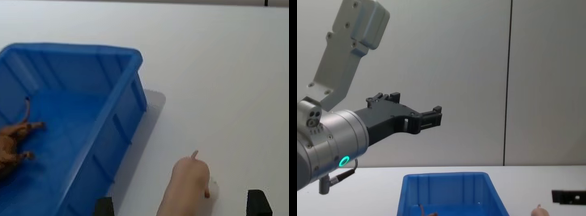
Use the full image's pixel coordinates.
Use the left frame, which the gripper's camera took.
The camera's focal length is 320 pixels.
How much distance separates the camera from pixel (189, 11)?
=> About 488 millimeters from the camera.
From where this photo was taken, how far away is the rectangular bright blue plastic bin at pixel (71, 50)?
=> I'd estimate 362 millimeters.
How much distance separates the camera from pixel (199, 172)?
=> 251 millimeters from the camera.
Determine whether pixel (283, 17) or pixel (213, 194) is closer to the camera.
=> Pretty sure it's pixel (213, 194).
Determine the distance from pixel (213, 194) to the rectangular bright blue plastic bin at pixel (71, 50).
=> About 216 millimeters.
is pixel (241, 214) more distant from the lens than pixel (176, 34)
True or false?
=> False
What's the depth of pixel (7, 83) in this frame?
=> Maybe 394 millimeters.
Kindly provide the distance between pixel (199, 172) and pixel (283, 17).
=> 289 millimeters
